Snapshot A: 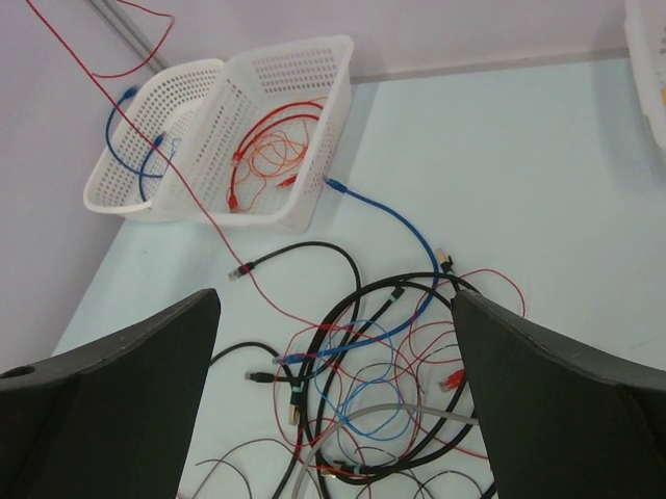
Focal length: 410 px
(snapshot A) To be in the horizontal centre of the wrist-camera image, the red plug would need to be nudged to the left.
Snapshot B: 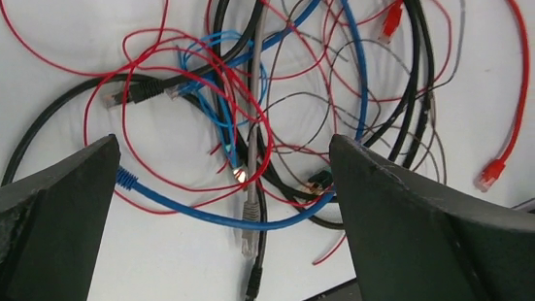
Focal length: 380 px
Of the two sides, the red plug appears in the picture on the right.
